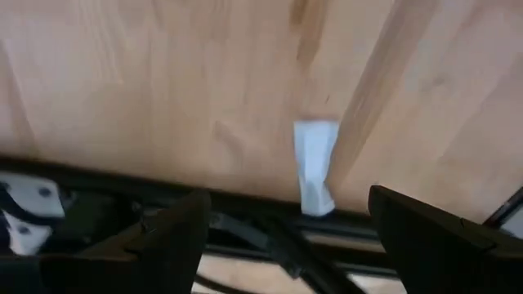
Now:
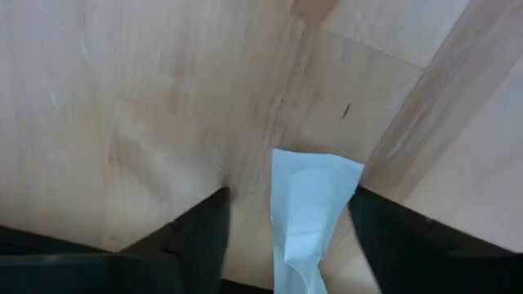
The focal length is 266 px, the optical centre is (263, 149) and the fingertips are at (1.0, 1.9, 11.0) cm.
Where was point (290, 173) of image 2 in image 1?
[304, 130]
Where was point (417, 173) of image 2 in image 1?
[368, 129]
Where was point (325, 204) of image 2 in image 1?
[323, 147]
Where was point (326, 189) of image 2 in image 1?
[323, 137]
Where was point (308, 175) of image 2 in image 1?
[312, 133]
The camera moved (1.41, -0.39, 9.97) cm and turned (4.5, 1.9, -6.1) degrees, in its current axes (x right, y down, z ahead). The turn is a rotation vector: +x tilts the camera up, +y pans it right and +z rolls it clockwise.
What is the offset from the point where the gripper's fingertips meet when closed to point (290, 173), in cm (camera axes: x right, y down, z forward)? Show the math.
Match in image 1: (304, 130)
Lens distortion: small, but there's too little parallax to triangulate reliably
Depth by eye ≈ 9.4 cm
Right of the camera = (x - centre x) * depth / focal length = (290 - 263) * 9.4 / 266 = 1.0 cm
Down from the camera = (y - centre y) * depth / focal length = (173 - 149) * 9.4 / 266 = 0.8 cm
From the fingertips = (right, down, depth) - fingertips = (1.0, 0.8, 9.4) - (1.0, 1.9, 11.0) = (0.0, -1.1, -1.6) cm
Between the fingers? maybe
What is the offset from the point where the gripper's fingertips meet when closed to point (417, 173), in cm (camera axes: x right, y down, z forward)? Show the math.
Match in image 1: (368, 129)
Lens distortion: small
With the camera's turn undone = (368, 129) rotated by (-4.5, -1.9, 6.1) degrees = (358, 161)
Disparity in x = 358 - 417 = -59 px
Pixels from centre = 358 - 263 = 95 px
Depth = (focal length * move right - pixels from centre * move ahead) / disparity = (266 * 1.41 - 95 * 9.97) / (-59) = (375.06 - 947.15) / (-59) = -572.09 / (-59) = 9.7 cm
Right of the camera = (x - centre x) * depth / focal length = (417 - 263) * 9.7 / 266 = 5.6 cm
Down from the camera = (y - centre y) * depth / focal length = (173 - 149) * 9.7 / 266 = 0.9 cm
From the fingertips = (right, down, depth) - fingertips = (5.6, 0.9, 9.7) - (1.0, 1.9, 11.0) = (4.6, -1.0, -1.3) cm
Between the fingers? maybe
